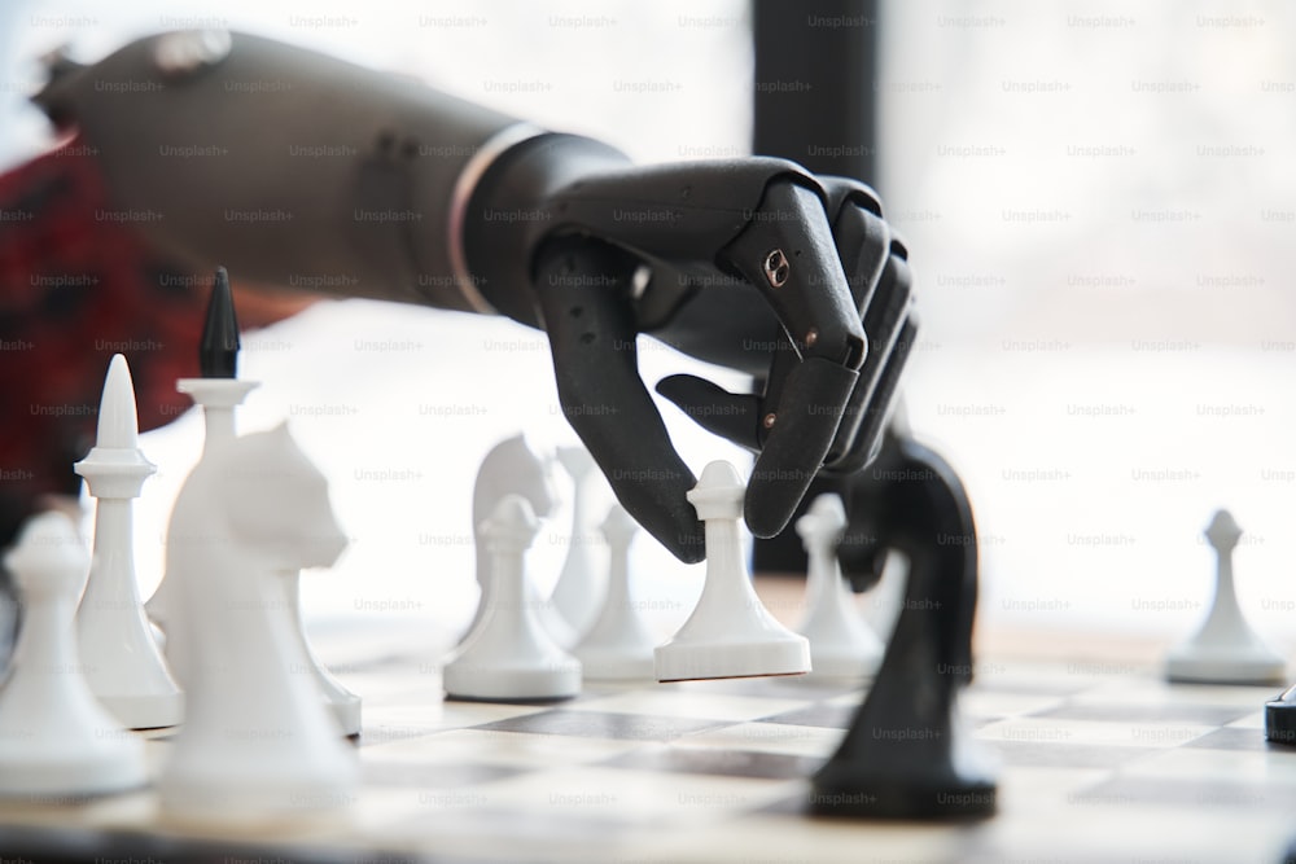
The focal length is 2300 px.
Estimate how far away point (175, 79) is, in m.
0.573
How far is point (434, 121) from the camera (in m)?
0.532
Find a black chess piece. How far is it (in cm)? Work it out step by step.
Position in the image: (918, 656)
Endpoints: (907, 816), (918, 443)
Apparent size = √((918 − 907)² + (816 − 443)²) = 373 px
Actual size ≈ 6.4 cm
Depth = focal length × actual size / apparent size = 2300 × 6.4 / 373 = 39.5 cm
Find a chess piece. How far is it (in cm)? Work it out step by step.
Position in the image: (252, 644)
Endpoints: (248, 438), (252, 823)
Apparent size = √((252 − 248)² + (823 − 438)²) = 385 px
Actual size ≈ 6.2 cm
Depth = focal length × actual size / apparent size = 2300 × 6.2 / 385 = 37.0 cm
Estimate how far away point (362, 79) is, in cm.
55.3
